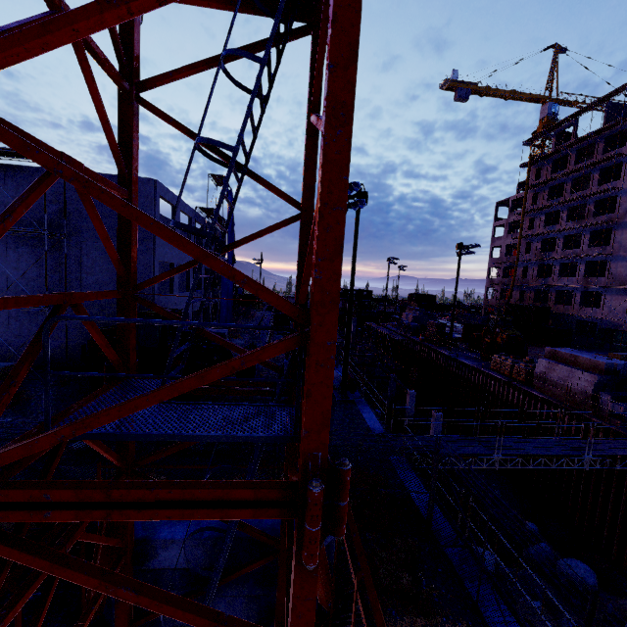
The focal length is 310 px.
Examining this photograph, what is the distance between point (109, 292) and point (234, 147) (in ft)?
7.19

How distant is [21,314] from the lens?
1856 centimetres

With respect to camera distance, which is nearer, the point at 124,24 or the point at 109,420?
the point at 109,420

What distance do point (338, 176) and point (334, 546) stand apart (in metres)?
7.11

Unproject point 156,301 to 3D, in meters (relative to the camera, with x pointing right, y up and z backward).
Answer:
(-9.87, 0.77, -19.67)

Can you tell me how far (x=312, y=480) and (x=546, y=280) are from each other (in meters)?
59.5

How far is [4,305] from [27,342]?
22.3 meters

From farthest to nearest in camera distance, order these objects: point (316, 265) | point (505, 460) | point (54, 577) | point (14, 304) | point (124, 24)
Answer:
point (505, 460), point (124, 24), point (54, 577), point (14, 304), point (316, 265)

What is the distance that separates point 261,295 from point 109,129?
3103mm

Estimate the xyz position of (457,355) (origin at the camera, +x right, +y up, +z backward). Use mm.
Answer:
(13978, -4055, -30531)

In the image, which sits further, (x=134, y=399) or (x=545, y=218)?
(x=545, y=218)

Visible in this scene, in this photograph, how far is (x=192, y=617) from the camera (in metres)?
2.21

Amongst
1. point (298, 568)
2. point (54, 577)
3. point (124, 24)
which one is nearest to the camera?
point (298, 568)

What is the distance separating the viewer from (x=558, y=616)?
40.4ft

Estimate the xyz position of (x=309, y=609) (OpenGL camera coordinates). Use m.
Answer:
(-0.03, -2.12, -2.24)

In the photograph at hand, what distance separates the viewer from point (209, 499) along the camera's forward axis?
2.12m

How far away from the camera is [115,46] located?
359 centimetres

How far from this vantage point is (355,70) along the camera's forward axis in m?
1.89

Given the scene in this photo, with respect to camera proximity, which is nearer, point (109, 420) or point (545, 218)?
point (109, 420)

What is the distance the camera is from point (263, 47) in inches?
158

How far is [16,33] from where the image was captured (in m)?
1.74

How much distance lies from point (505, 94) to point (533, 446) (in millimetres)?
77079

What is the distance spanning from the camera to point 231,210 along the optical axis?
4.04m
